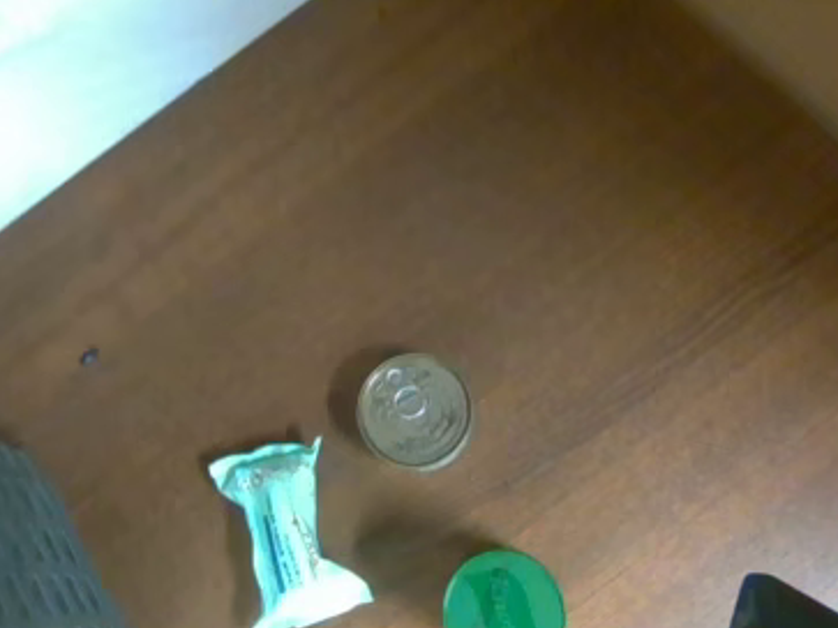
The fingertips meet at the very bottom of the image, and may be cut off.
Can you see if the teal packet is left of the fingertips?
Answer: Yes.
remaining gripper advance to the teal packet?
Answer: 279 mm.
